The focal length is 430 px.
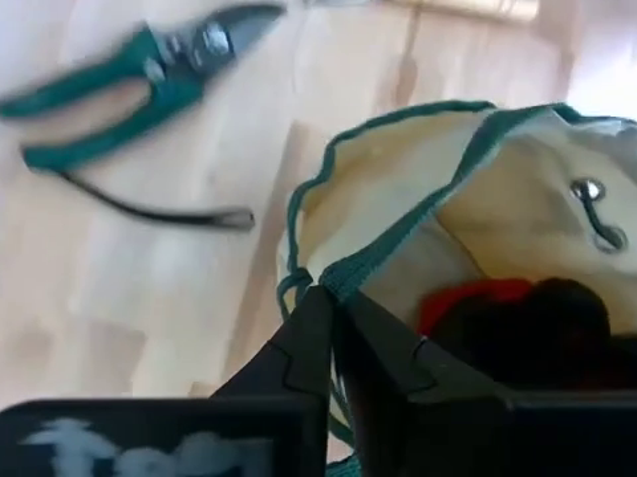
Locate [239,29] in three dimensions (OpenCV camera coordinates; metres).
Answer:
(-0.046, -0.121, 0.245)

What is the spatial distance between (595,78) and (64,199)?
0.357 metres

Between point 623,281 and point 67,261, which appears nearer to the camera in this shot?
point 623,281

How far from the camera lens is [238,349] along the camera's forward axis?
253 mm

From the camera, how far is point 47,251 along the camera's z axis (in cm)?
23.0

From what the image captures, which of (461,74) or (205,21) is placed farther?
(461,74)

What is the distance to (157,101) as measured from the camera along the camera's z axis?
230 mm

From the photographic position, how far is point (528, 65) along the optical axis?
0.973 feet

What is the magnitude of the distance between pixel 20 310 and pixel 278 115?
18.2cm

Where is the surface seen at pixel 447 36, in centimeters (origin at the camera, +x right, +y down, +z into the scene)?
(8.5, -13.4, 28.5)

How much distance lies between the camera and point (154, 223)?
243 millimetres

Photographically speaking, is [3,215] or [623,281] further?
[3,215]

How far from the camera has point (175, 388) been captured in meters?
0.244

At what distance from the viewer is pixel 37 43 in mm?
230

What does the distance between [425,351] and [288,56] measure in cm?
23.3

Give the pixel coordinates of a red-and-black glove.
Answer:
(502, 312)

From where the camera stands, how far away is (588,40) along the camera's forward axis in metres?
0.307

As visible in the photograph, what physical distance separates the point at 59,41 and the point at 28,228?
0.106 m
